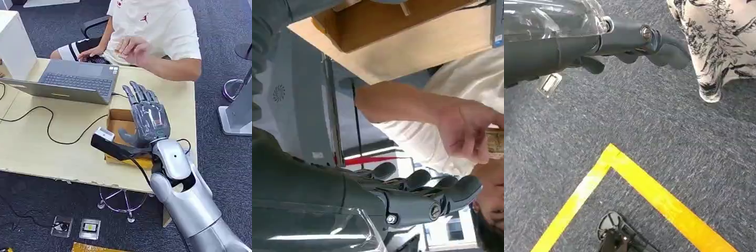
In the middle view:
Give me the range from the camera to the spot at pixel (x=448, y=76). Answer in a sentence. The scene depth at the spot at pixel (x=448, y=76) is 707 millimetres.
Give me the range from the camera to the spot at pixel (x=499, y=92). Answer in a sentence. The scene depth at the spot at pixel (x=499, y=92) is 690 millimetres.
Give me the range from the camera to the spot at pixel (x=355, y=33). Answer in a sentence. The scene depth at the spot at pixel (x=355, y=33) is 306 millimetres.
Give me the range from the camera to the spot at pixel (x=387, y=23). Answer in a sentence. The scene depth at the spot at pixel (x=387, y=23) is 286 millimetres.
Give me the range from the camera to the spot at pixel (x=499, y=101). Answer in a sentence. The scene depth at the spot at pixel (x=499, y=101) is 688 millimetres.
